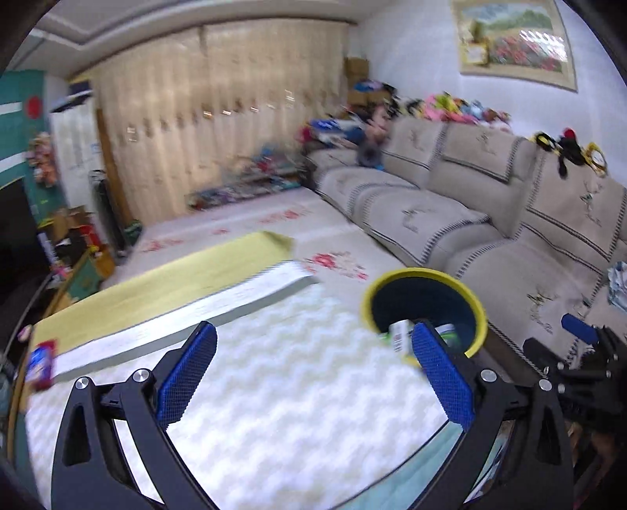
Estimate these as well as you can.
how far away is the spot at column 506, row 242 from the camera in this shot 34.7 inches from the camera.
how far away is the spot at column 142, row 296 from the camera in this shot 13.8 inches from the camera.
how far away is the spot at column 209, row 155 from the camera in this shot 95.5 inches from the camera.
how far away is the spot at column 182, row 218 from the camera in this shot 85.6 inches from the camera.
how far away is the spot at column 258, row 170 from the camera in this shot 99.2 inches from the camera.
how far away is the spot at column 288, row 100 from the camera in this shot 91.0 inches from the camera.
